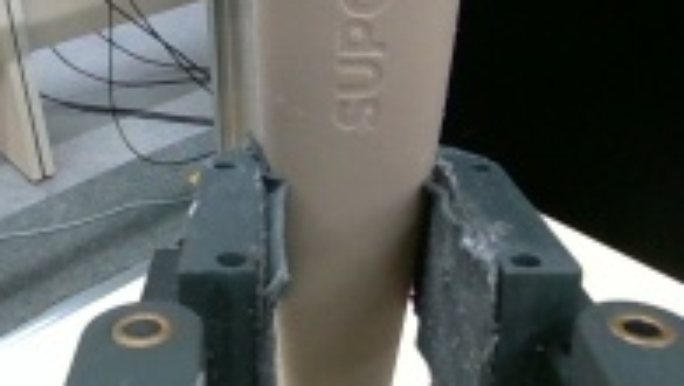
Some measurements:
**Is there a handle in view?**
Yes

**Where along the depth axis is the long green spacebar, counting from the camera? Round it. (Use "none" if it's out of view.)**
none

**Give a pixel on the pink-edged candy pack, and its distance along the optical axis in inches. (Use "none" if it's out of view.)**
none

